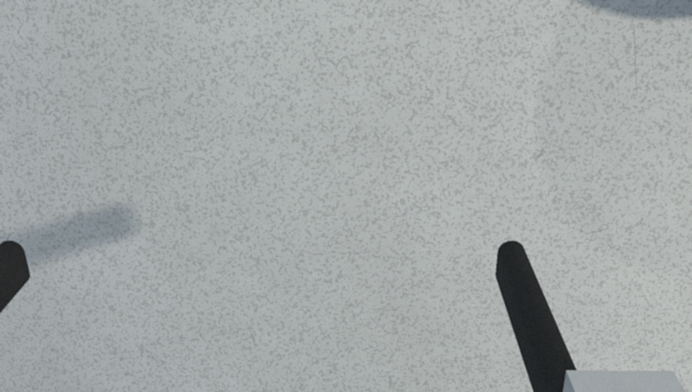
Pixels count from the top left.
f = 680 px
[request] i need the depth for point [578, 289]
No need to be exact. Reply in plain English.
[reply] Along the camera's viewing axis, point [578, 289] is 0.26 metres out.
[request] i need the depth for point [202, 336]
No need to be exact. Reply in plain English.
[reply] Along the camera's viewing axis, point [202, 336] is 0.28 metres out.
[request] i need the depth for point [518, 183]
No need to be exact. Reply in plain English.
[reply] Along the camera's viewing axis, point [518, 183] is 0.25 metres out.
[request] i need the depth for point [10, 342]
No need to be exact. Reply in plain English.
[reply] Along the camera's viewing axis, point [10, 342] is 0.29 metres out.
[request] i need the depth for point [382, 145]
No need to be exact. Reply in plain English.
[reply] Along the camera's viewing axis, point [382, 145] is 0.25 metres out.
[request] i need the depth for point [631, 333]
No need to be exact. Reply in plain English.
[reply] Along the camera's viewing axis, point [631, 333] is 0.27 metres out.
